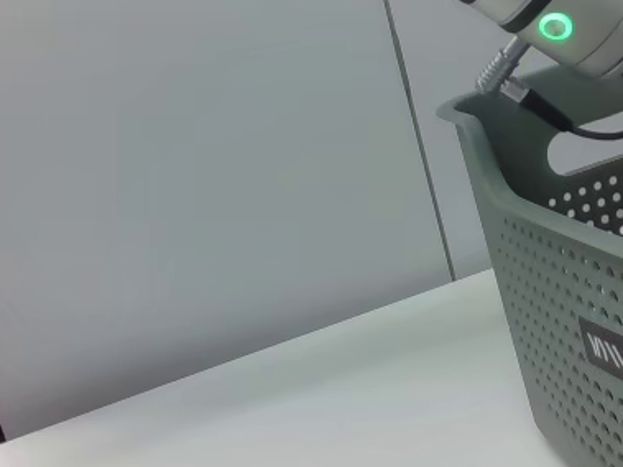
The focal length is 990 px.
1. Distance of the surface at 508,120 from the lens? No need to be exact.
The camera is 55 centimeters from the surface at 508,120.
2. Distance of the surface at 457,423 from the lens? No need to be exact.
The camera is 59 centimeters from the surface at 457,423.
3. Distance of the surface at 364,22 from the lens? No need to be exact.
The camera is 78 centimeters from the surface at 364,22.
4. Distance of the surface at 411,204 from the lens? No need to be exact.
The camera is 83 centimeters from the surface at 411,204.
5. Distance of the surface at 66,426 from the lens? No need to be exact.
The camera is 76 centimeters from the surface at 66,426.
